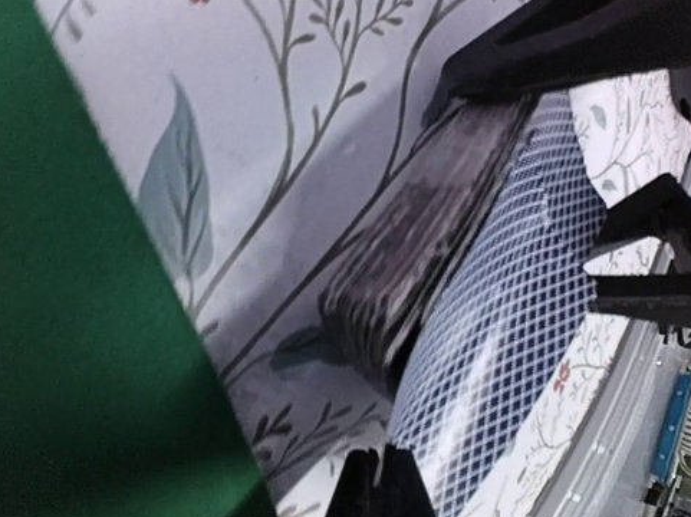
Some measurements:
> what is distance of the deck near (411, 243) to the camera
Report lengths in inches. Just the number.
3.3
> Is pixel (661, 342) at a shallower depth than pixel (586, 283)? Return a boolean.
False
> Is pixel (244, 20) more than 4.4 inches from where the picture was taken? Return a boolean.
False
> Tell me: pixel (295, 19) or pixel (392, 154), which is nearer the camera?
pixel (295, 19)
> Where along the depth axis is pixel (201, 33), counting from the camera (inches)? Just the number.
2.8
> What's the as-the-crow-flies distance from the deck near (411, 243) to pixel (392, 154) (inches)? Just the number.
1.2
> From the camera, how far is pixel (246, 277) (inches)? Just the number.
3.4
